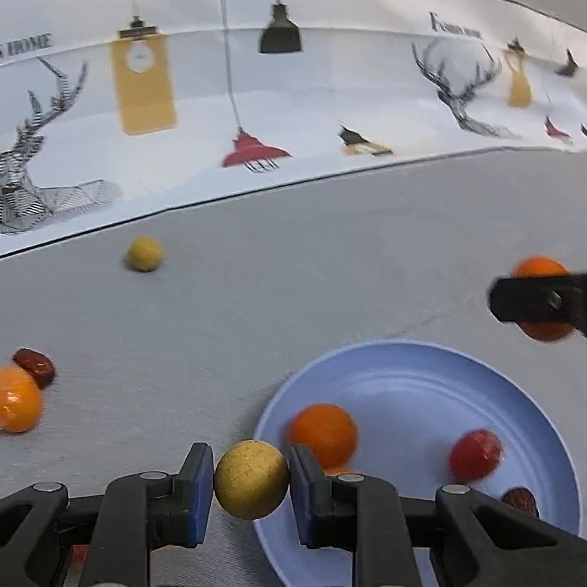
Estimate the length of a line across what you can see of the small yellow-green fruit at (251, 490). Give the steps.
Real span ≈ 2.3 cm
Opposite edges: (251, 440), (251, 519)
Span in pixels = 519 - 440 = 79 px
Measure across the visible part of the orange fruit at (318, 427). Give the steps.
Real span ≈ 3.7 cm
Opposite edges: (300, 411), (351, 455)
Span in pixels = √((351 - 300)² + (455 - 411)²) = 67 px
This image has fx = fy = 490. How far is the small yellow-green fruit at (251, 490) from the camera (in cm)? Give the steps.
Depth = focal length · real span / span in pixels = 490 · 2.3 / 79 = 14.3 cm
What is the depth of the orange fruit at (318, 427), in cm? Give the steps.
Depth = focal length · real span / span in pixels = 490 · 3.7 / 67 = 27.1 cm
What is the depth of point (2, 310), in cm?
33.0
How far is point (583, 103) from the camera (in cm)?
73.3
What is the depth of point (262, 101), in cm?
51.5
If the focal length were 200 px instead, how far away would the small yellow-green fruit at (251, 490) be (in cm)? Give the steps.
Depth = focal length · real span / span in pixels = 200 · 2.3 / 79 = 5.8 cm
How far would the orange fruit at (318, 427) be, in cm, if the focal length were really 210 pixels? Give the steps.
Depth = focal length · real span / span in pixels = 210 · 3.7 / 67 = 11.6 cm
